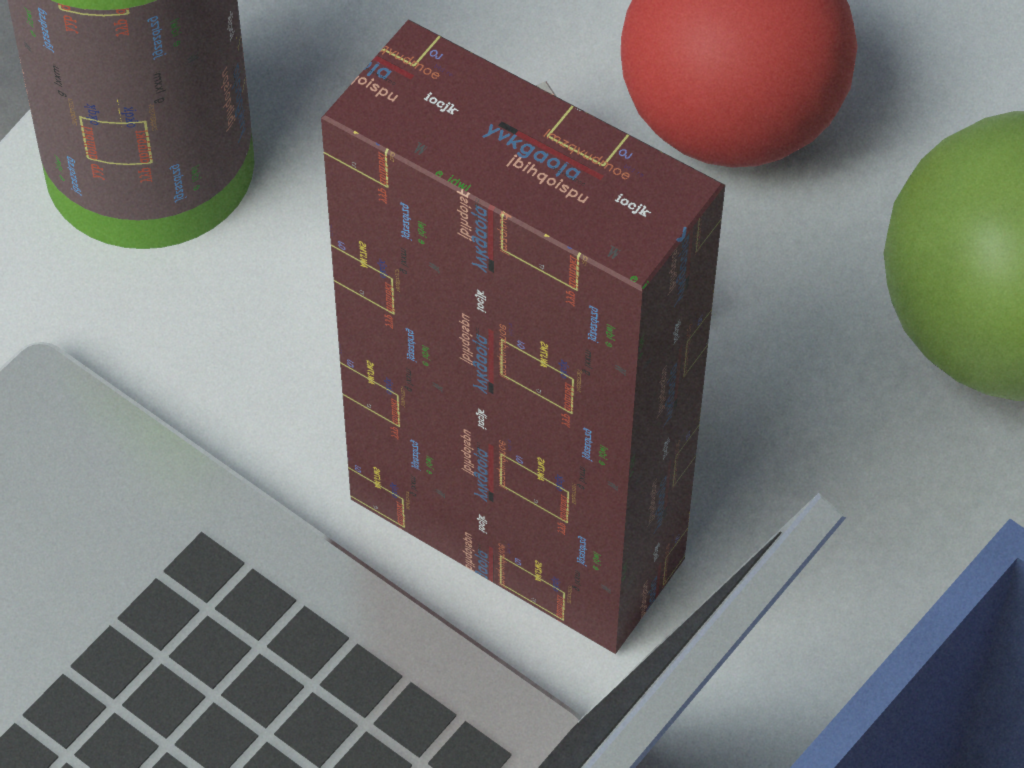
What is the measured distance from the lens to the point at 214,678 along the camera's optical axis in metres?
0.818

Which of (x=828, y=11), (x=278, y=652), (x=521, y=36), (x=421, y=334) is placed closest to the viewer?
(x=421, y=334)

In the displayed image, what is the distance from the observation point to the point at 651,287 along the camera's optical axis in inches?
27.24

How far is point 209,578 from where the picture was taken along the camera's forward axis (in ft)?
2.739

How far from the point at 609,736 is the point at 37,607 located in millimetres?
262

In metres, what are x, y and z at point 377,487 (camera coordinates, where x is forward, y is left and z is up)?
(0.847, 0.038, -0.029)

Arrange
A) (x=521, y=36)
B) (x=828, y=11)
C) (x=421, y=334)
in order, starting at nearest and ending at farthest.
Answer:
1. (x=421, y=334)
2. (x=828, y=11)
3. (x=521, y=36)

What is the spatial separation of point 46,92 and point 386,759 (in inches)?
8.54

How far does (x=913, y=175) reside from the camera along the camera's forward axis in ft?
2.820

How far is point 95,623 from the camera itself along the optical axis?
828 mm

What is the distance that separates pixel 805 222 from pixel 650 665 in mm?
262

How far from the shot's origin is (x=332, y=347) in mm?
893

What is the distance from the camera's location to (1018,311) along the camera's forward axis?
82.8cm

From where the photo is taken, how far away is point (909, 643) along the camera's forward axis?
2.126ft

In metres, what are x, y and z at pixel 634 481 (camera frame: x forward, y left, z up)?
(0.763, -0.031, -0.025)

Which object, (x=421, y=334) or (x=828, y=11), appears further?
(x=828, y=11)

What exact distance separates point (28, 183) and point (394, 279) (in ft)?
0.701

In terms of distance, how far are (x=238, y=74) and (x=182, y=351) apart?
84 millimetres

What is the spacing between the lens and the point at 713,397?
0.884m

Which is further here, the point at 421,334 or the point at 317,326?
the point at 317,326

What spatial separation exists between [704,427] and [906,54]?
0.513 feet

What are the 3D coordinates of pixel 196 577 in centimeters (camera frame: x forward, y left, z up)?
(83.5, 8.8, -5.4)

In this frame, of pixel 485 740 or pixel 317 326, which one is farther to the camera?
pixel 317 326
